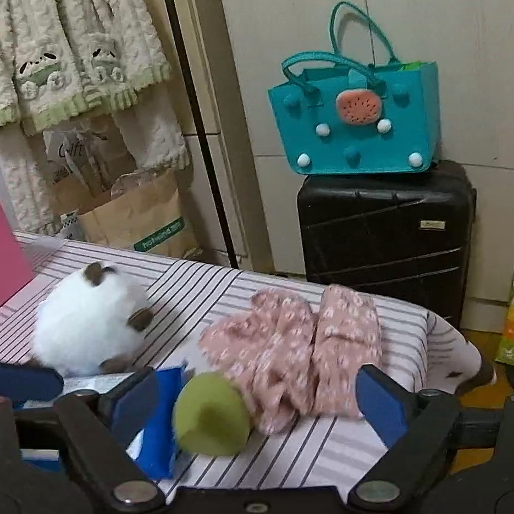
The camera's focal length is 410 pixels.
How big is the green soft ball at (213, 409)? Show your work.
Physical span ~ 4.4 cm
Edge pixels: (213, 372), (213, 457)
Span in the image = 457 - 372 = 85 px
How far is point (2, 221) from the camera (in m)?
0.36
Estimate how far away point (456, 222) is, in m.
0.68
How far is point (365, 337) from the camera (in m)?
0.21
